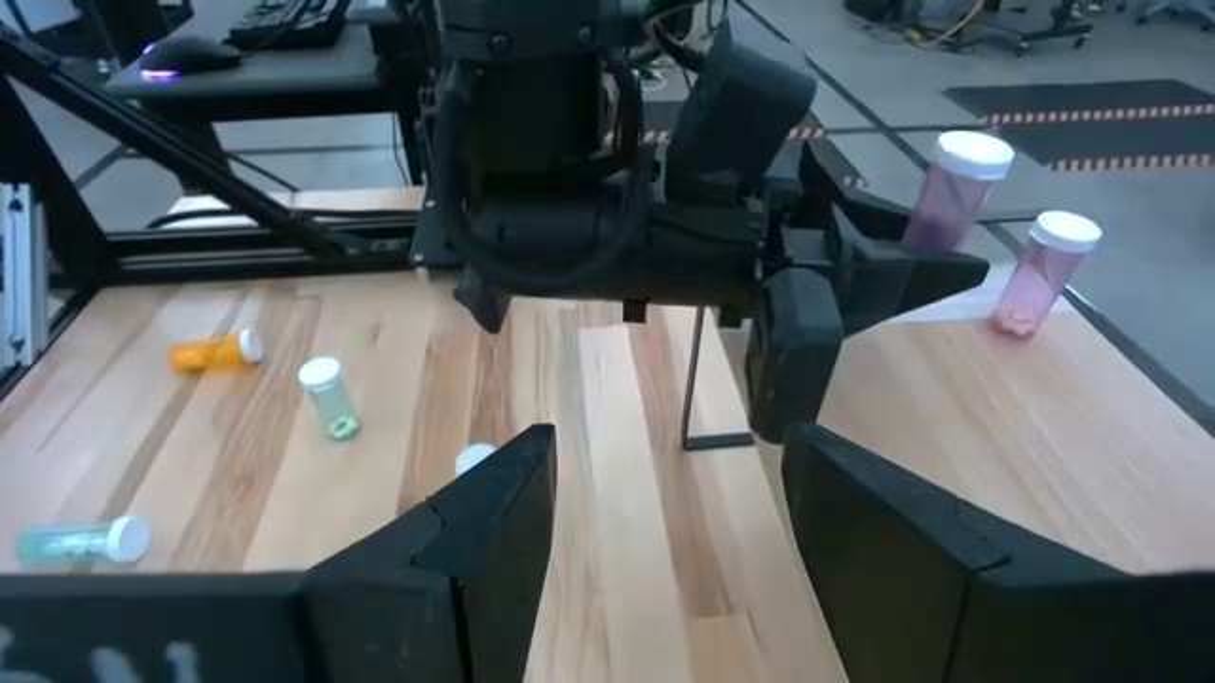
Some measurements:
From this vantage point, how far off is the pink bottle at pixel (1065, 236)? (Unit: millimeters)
281 mm.
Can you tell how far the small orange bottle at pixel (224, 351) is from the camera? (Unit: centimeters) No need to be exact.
50 cm.
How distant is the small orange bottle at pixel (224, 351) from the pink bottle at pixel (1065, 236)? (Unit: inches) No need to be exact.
23 in.
